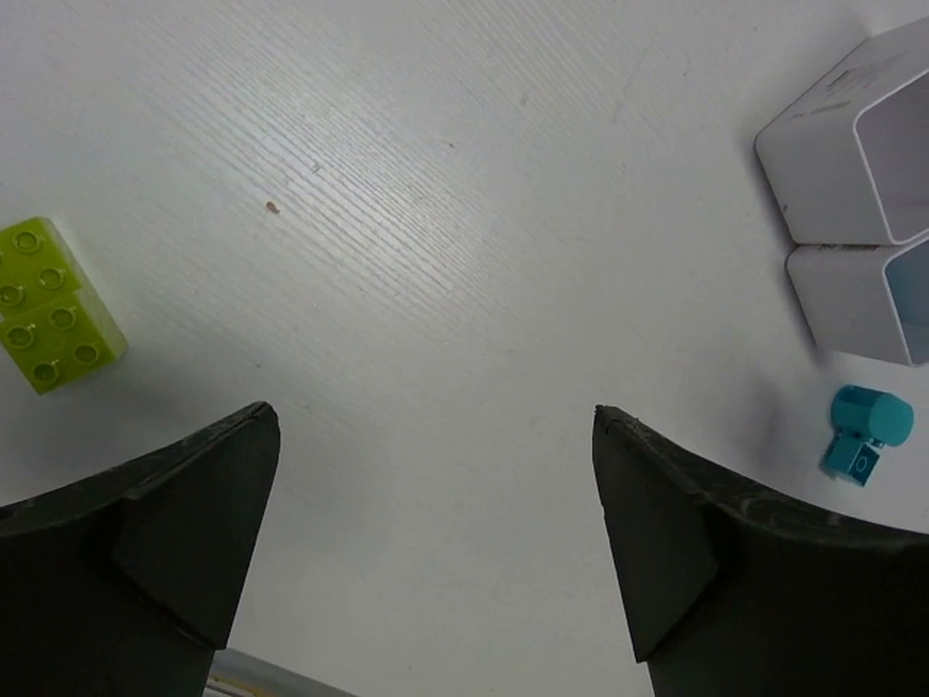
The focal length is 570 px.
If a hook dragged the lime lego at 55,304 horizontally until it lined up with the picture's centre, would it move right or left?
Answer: right
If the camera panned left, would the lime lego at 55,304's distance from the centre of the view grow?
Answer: no
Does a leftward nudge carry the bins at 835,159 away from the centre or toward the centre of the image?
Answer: toward the centre
